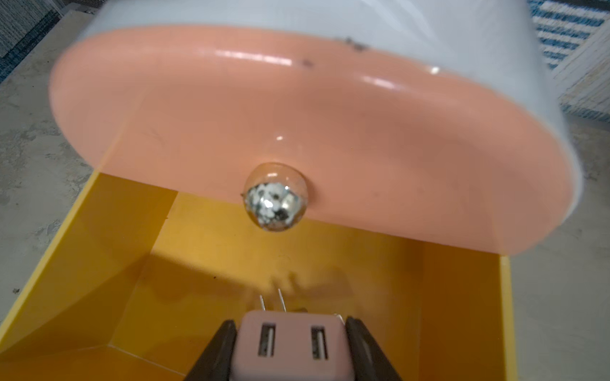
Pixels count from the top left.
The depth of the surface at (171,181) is 0.116 meters.
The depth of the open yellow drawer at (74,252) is 0.130 meters.
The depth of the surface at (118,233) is 0.156 meters.
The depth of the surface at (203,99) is 0.066 meters.
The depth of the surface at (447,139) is 0.062 meters.
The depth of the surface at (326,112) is 0.062 meters.
